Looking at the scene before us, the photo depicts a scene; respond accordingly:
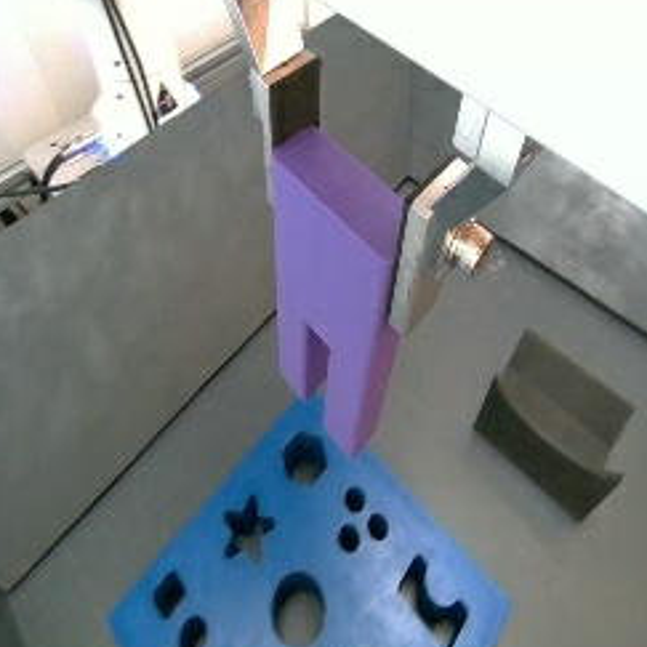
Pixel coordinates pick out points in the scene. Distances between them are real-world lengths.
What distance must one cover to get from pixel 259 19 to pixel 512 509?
1.351ft

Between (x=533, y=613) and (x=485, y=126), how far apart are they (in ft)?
1.270

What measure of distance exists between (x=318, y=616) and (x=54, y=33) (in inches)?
32.49

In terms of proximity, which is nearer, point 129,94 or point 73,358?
point 73,358

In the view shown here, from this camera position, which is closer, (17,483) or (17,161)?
(17,483)

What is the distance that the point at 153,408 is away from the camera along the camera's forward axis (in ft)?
1.474

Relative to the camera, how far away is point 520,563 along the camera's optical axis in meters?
0.388

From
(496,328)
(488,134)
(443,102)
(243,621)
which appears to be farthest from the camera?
(443,102)

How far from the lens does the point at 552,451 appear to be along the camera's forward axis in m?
0.388

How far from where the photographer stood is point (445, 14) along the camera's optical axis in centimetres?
7.4

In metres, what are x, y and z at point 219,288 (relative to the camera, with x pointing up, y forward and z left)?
(0.031, 0.492, 0.123)

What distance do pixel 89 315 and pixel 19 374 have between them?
71mm

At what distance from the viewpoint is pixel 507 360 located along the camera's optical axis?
19.70 inches

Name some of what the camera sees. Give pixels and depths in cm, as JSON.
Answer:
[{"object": "board", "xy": [414, 507], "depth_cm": 36.5}]

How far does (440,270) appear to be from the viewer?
114 mm

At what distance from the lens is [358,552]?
34.7 cm

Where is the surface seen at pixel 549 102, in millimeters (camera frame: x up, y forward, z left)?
(26, 66, -36)

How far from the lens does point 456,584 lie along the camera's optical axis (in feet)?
1.096
